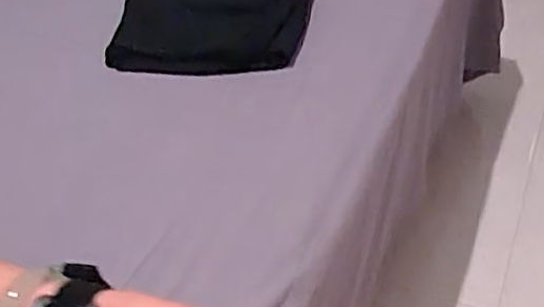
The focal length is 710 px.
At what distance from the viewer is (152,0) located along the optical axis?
3.253ft

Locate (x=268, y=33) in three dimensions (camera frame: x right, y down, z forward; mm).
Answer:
(-5, -155, 930)

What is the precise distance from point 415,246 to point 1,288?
96.7 centimetres

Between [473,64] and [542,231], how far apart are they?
347mm

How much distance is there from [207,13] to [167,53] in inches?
3.58

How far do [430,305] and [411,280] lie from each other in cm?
6.7

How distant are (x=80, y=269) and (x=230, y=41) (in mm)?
584

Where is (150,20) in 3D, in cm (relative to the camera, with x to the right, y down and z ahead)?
(-16.3, -17.8, 96.6)

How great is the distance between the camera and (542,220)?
4.525ft

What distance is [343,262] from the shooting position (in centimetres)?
112.8

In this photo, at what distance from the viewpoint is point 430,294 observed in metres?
1.19

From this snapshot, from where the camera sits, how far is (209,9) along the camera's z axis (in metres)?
0.98

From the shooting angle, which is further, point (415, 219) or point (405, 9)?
point (405, 9)

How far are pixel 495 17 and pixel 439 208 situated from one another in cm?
37.4

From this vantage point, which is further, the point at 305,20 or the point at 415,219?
the point at 415,219

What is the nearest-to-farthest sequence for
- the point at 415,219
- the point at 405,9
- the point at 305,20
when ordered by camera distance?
the point at 305,20 → the point at 415,219 → the point at 405,9

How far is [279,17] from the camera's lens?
942mm

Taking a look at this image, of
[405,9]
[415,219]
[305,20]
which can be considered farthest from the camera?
[405,9]

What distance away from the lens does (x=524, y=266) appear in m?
1.30

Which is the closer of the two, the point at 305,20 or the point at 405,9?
the point at 305,20

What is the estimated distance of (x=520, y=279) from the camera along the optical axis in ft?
4.15

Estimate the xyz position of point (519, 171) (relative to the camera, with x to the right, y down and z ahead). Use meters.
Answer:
(0.512, 0.039, 1.488)

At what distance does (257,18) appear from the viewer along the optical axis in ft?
3.11
